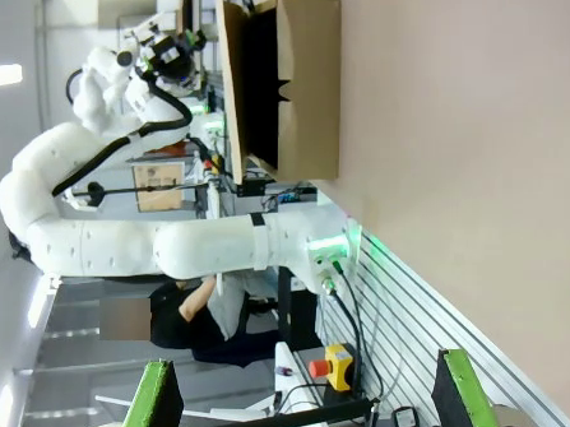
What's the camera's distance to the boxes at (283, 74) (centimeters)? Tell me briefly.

Seen from the camera, the boxes at (283, 74) lies at a depth of 56.8 cm.

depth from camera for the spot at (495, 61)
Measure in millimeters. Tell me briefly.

The z-distance from the camera to the spot at (495, 61) is 311 mm.

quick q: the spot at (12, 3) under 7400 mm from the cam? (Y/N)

Y.

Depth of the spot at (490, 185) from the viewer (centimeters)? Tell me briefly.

The range from the camera to the spot at (490, 185) is 33.4 cm.

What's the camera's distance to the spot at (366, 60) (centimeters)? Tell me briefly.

The spot at (366, 60) appears at a camera distance of 51.5 cm.

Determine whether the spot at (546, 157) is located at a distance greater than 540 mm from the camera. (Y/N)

N.

